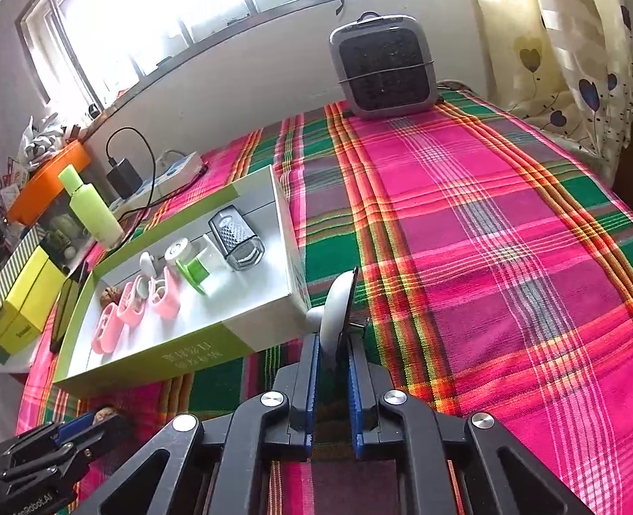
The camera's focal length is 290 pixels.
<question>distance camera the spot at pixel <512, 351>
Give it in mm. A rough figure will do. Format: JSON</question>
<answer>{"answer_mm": 101}</answer>
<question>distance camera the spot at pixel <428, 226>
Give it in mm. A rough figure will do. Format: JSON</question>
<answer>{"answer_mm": 172}</answer>
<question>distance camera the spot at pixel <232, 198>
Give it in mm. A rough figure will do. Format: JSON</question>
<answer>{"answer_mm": 234}</answer>
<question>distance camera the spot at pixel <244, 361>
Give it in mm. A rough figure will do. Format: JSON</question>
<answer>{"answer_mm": 150}</answer>
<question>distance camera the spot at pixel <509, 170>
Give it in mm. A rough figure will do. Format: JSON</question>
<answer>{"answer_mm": 184}</answer>
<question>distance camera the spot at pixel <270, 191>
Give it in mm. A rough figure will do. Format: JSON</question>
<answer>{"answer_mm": 232}</answer>
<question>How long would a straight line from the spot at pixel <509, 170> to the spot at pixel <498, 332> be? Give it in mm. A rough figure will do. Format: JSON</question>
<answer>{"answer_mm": 148}</answer>
